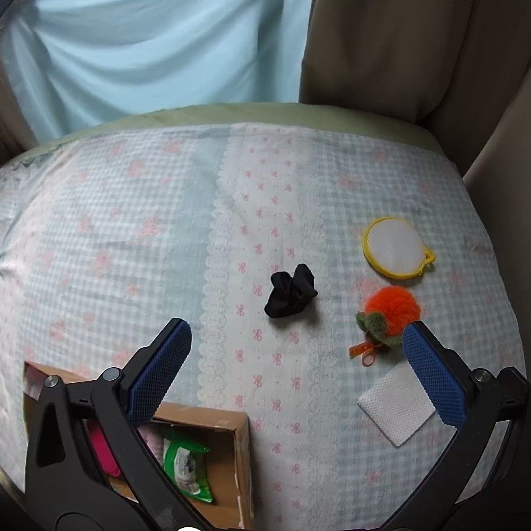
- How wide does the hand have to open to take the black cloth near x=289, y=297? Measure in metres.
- It's about 0.059 metres across.
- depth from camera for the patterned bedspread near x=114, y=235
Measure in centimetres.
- It's 35.2 centimetres away.
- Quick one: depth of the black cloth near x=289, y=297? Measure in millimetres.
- The depth is 306 millimetres.
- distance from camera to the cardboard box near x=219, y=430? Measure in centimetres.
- I'd say 17.5 centimetres.
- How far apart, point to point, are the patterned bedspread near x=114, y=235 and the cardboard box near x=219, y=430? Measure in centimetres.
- Approximately 35.6 centimetres.
